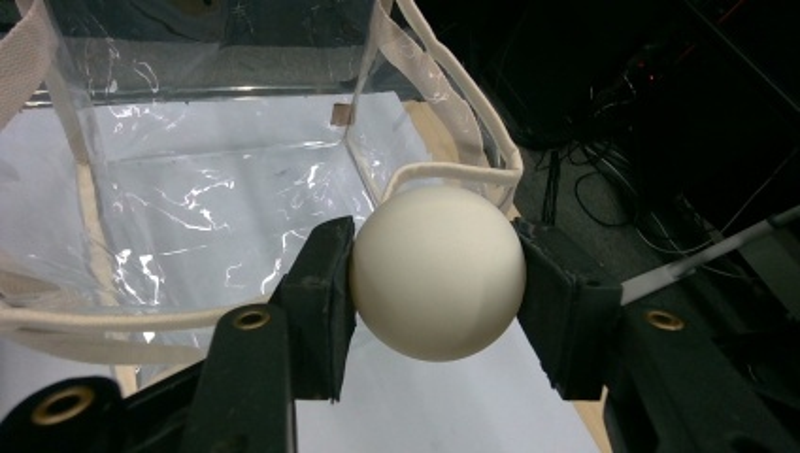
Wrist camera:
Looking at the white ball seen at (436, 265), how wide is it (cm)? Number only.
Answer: 3.7
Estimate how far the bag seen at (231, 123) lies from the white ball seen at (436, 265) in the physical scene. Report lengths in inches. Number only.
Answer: 15.5
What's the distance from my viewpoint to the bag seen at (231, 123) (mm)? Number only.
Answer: 415
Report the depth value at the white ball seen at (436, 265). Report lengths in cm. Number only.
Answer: 8.2
